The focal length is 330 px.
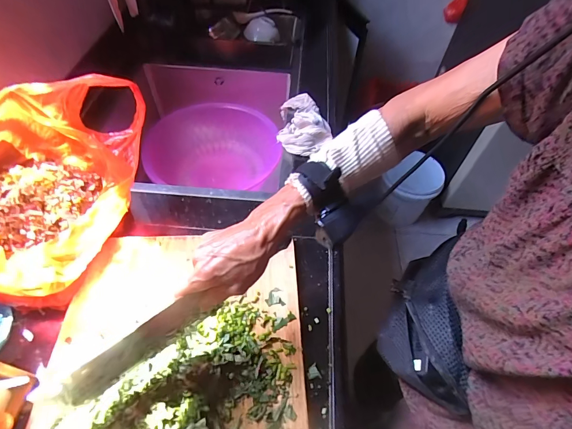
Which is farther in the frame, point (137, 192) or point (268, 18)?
point (268, 18)

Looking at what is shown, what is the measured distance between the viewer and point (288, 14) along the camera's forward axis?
1.14 metres

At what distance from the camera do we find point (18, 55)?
923 millimetres

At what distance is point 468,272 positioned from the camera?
32.2 cm

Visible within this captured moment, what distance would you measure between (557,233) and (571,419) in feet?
0.40

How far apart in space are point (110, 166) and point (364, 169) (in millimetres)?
386

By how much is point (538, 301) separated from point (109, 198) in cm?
51.4

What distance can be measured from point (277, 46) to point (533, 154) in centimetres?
95.7

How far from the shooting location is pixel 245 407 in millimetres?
407

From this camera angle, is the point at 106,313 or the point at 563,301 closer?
the point at 563,301

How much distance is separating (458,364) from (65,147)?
0.63 m

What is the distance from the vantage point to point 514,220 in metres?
0.29

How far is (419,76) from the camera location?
1751 millimetres

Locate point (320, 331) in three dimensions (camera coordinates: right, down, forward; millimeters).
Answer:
(51, 172, 484)

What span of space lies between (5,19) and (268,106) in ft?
2.27

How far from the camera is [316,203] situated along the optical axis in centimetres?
35.7

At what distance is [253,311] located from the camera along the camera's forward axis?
0.48m

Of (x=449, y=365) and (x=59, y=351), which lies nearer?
(x=449, y=365)

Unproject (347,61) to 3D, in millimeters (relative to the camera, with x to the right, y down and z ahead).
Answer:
(237, -588, 1276)

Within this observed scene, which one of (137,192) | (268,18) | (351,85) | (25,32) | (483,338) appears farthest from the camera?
(351,85)

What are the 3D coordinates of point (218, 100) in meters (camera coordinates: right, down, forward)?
(-0.204, -0.347, 1.002)

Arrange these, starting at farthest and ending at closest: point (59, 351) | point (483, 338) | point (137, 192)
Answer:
1. point (137, 192)
2. point (59, 351)
3. point (483, 338)

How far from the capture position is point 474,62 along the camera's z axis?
0.30 meters
